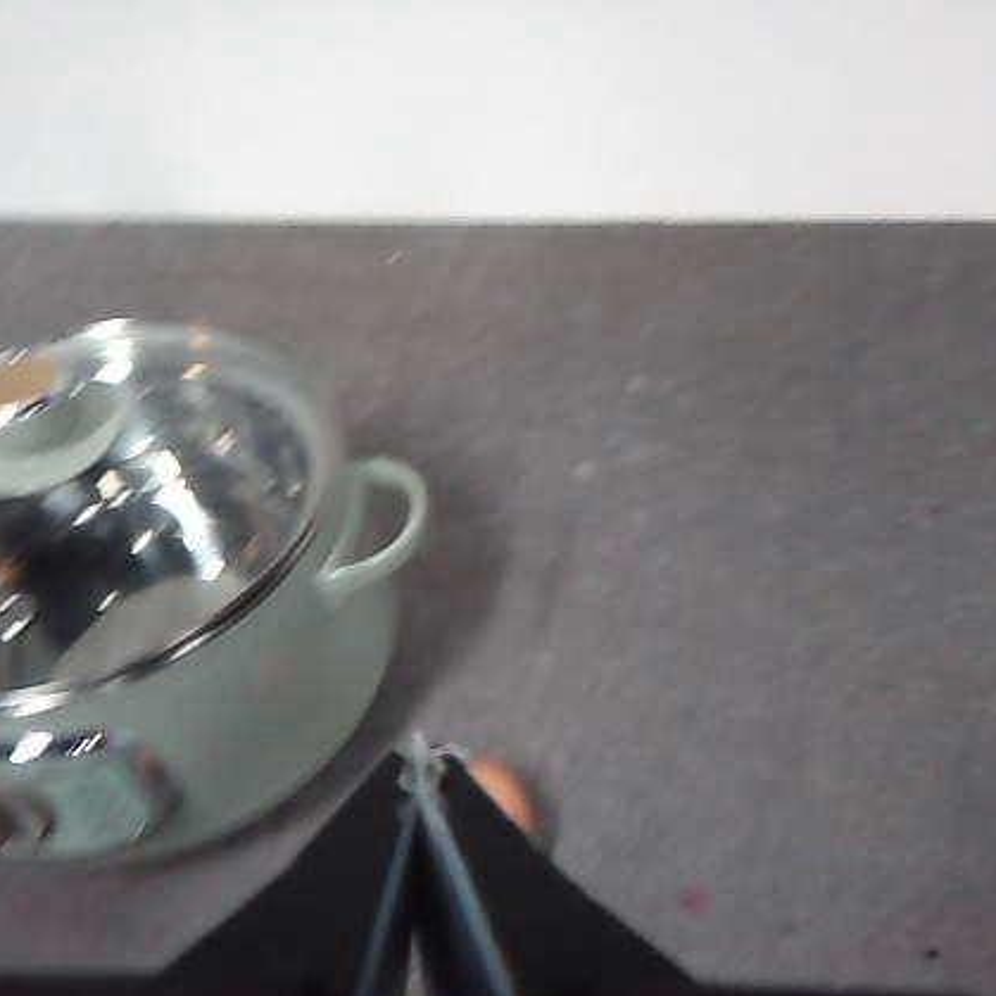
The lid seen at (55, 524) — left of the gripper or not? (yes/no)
yes
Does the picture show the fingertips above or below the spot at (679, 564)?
below
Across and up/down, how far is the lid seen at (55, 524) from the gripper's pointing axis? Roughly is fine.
7 in to the left, then 4 in down
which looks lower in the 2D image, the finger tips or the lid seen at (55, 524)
the finger tips
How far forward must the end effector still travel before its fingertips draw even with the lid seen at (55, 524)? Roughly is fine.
15 in
